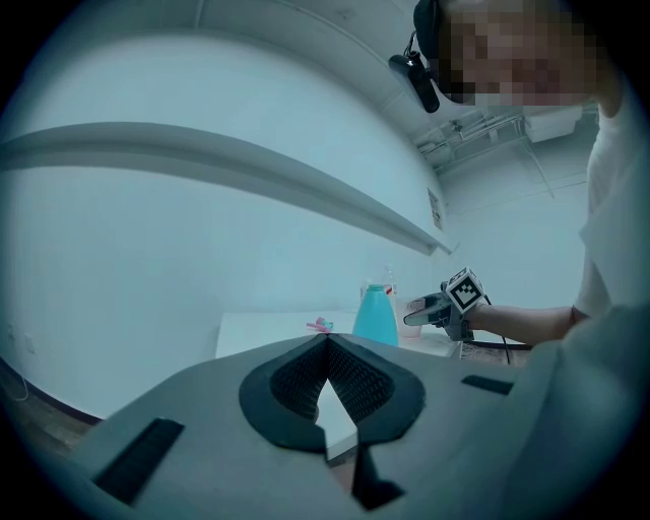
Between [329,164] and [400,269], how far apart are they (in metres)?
1.081

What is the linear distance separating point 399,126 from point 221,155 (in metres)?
2.408

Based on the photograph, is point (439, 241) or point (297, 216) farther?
point (439, 241)

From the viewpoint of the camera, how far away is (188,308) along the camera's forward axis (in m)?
0.493

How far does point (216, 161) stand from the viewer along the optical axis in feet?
1.952

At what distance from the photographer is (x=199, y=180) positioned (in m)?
0.552

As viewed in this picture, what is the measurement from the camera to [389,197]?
1.104m

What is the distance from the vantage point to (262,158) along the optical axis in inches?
25.44

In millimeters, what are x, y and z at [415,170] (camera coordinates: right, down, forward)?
(1168, -1173, 1645)

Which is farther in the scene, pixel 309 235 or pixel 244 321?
pixel 309 235

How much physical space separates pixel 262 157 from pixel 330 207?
0.492 meters

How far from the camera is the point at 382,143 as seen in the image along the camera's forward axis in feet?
4.043

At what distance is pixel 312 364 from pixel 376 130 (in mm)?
1859

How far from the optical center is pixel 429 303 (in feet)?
1.137

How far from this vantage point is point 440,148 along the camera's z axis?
6.131ft

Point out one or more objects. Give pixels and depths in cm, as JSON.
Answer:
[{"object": "teal bottle-shaped container", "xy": [376, 317], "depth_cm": 22.3}]

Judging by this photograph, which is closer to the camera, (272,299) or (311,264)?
(272,299)

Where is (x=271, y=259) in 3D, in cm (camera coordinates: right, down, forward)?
(-25.9, -0.6, 71.4)
